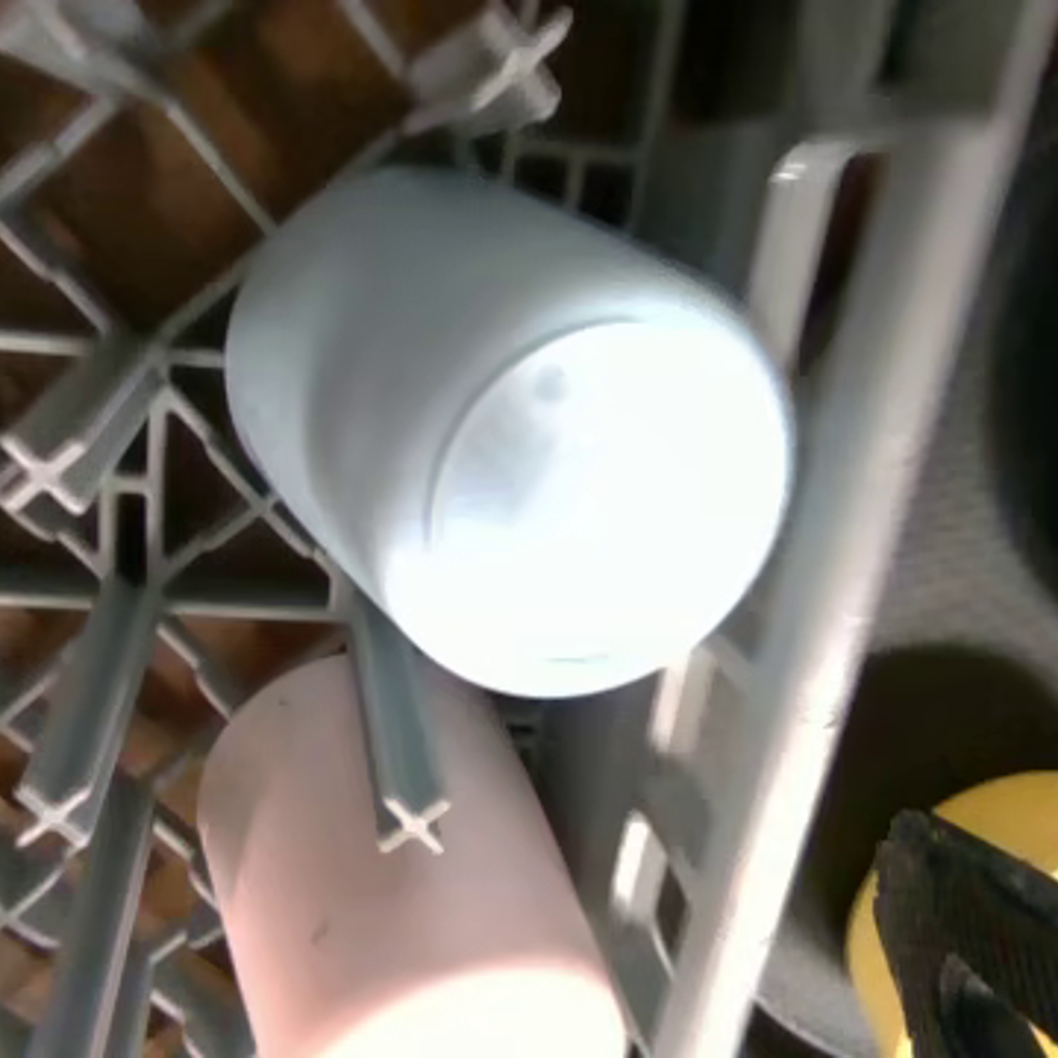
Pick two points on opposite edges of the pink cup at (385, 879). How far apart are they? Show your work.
Actual size: about 6.2 cm
Opposite edges: (224, 924), (550, 835)
Size in pixels = sqrt((550 - 224)^2 + (924 - 835)^2) = 338 px
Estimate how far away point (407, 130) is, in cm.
18.5
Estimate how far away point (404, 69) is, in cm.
18.7
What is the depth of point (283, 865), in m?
0.168
